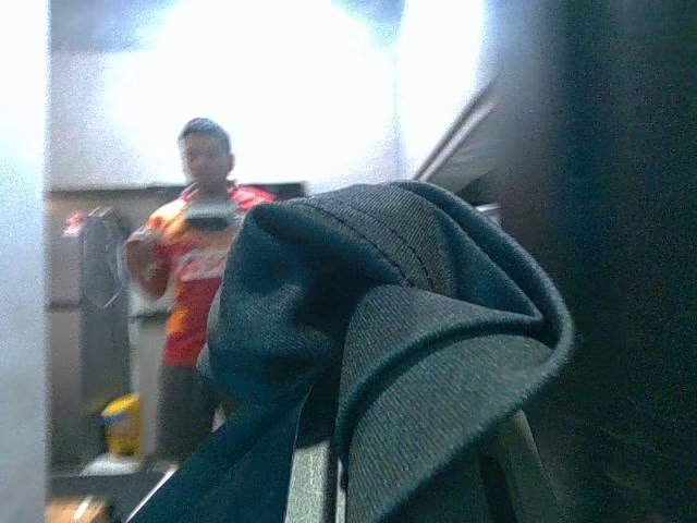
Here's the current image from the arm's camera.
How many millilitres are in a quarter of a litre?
There are 250 millilitres in a quarter of a litre.
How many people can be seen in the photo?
One person
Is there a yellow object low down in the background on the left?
Yes, there is a yellow object low down on the left.
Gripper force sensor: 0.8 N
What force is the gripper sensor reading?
0.8 N
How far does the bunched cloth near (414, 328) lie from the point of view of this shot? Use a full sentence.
The distance between the lens and the bunched cloth near (414, 328) is 63 millimeters.
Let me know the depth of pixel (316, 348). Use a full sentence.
Pixel (316, 348) appears at a camera distance of 79 millimeters.
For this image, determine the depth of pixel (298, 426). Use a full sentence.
Seen from the camera, pixel (298, 426) lies at a depth of 73 millimeters.
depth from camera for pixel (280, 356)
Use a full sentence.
From the lens, pixel (280, 356) is about 80 millimeters away.
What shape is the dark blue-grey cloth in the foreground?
It is an irregular, bunched-up shape with curved folds.
